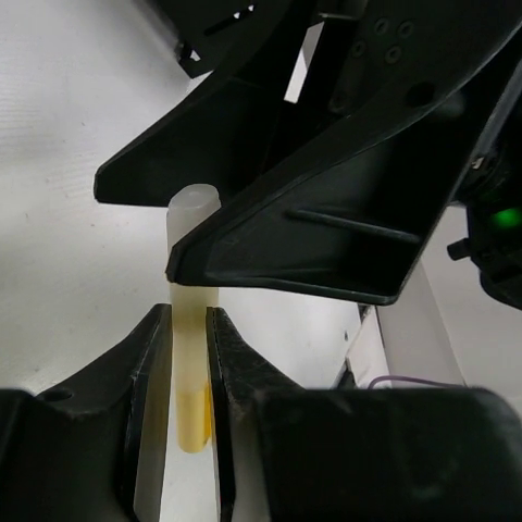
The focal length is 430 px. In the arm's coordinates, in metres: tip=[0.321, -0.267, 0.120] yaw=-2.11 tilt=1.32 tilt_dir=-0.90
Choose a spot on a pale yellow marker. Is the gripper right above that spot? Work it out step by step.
Pale yellow marker: at (196, 201)
Going straight down, the gripper lands at: (188, 313)
Error right in the image ≈ -0.017 m
Error up in the image ≈ 0.032 m
Image right, in the arm's axes = (cos(yaw), sin(yaw)) = (cos(-2.11), sin(-2.11)) = (-0.513, -0.858)
Image up, in the arm's axes = (-sin(yaw), cos(yaw)) = (0.858, -0.513)
Move = error right · image right + error up · image up = -0.017 · (-0.513, -0.858) + 0.032 · (0.858, -0.513) = (0.036, -0.002) m
Target = tip + move = (0.321, -0.267) + (0.036, -0.002) = (0.357, -0.269) m
Distance to move = √(0.036² + (-0.002)²) = 0.036 m
Lined up (within 0.02 m)? 0.036 ≥ 0.02, so no
